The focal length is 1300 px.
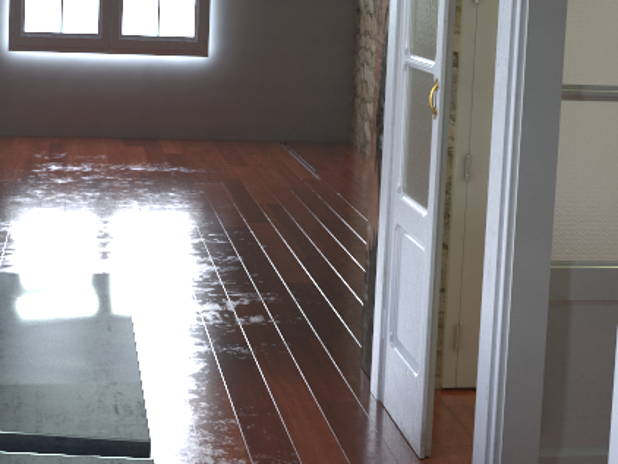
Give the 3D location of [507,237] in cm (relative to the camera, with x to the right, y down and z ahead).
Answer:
(48, 1, 319)

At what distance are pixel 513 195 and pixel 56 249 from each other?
372 centimetres

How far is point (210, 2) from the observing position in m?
10.2

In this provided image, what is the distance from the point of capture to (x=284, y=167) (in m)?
9.31

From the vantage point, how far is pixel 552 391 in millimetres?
3417

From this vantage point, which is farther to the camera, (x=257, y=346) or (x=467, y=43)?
(x=257, y=346)

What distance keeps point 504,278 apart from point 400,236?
3.43 feet

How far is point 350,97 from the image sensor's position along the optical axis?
1073cm

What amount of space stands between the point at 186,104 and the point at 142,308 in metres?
5.21

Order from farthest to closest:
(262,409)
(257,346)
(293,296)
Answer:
(293,296), (257,346), (262,409)

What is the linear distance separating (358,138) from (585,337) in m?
7.20

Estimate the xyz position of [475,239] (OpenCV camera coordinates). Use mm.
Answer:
(572, 22, 4503)

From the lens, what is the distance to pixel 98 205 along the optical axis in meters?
7.61

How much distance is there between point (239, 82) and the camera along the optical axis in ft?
34.6

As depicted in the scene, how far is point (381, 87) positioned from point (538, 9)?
1.47 meters

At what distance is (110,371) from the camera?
254 cm

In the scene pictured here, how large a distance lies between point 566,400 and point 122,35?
7.35 m

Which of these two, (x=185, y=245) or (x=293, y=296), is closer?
(x=293, y=296)

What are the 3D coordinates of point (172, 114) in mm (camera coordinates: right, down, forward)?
(-1114, -953, 10492)

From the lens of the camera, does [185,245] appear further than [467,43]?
Yes

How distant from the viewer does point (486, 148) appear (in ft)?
14.6

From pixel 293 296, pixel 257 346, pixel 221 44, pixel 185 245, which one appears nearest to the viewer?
pixel 257 346

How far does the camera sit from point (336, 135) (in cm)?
1077
